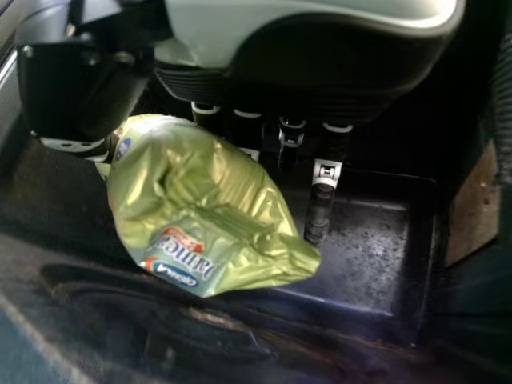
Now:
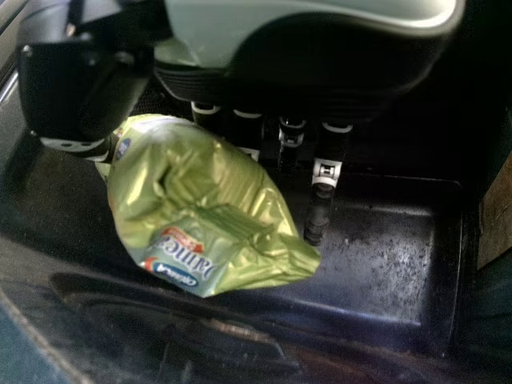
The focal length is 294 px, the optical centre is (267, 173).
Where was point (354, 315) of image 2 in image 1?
[329, 304]
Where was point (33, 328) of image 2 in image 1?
[29, 325]
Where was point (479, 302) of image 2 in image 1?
[445, 299]
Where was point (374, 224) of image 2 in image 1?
[351, 216]
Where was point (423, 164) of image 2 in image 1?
[399, 160]
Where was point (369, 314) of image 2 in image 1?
[343, 303]
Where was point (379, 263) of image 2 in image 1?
[354, 254]
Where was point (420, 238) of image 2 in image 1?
[394, 231]
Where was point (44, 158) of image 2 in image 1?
[31, 152]
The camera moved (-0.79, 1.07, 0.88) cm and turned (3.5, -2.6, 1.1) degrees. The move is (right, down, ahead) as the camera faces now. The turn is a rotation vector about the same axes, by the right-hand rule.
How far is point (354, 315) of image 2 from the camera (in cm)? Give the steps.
Match in image 1: (329, 304)
Lens distortion: too large to triangulate
Depth ≈ 26.8 cm
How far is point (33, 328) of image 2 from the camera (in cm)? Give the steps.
Match in image 1: (29, 325)
Lens distortion: too large to triangulate
Depth ≈ 4.7 cm
